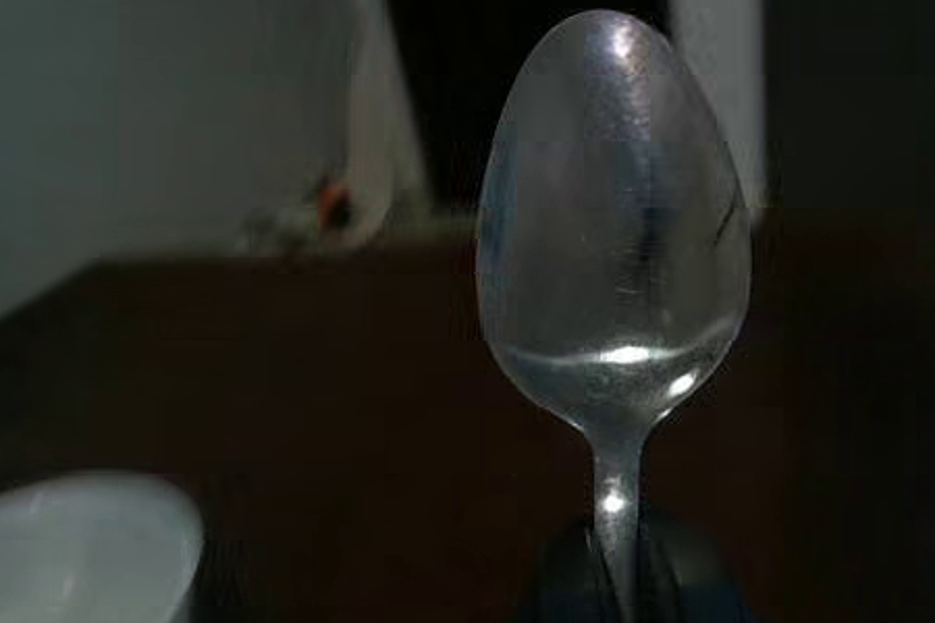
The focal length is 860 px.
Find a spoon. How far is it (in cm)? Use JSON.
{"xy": [611, 233], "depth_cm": 12.0}
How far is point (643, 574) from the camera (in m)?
0.094
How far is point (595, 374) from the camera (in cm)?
12.4
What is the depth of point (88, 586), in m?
0.360
